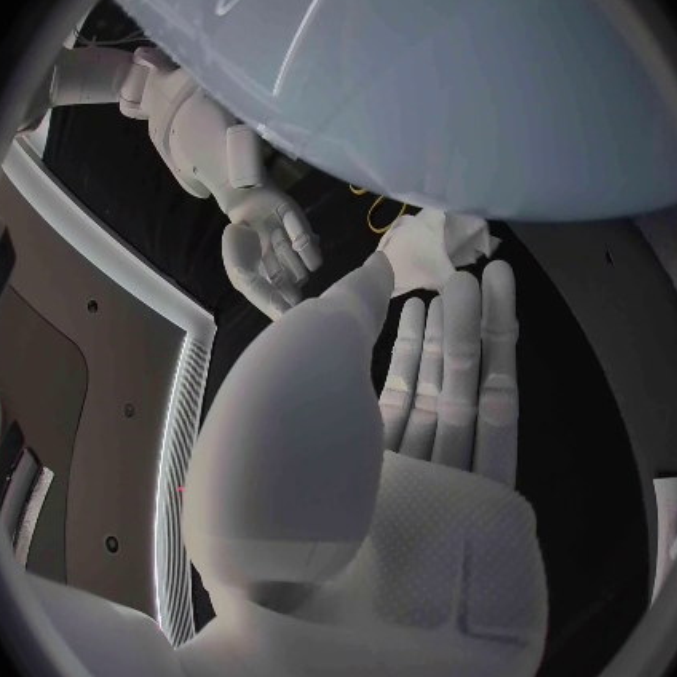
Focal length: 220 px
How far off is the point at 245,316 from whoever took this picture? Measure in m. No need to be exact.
I'd estimate 1.11 metres.
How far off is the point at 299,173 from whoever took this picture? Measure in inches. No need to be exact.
The camera is 36 inches from the point at 299,173.
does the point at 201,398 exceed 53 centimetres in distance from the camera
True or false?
true
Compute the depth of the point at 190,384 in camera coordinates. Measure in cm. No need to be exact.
Approximately 112 centimetres.
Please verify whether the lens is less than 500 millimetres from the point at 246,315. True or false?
false
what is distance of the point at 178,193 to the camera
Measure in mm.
That's 824 millimetres.
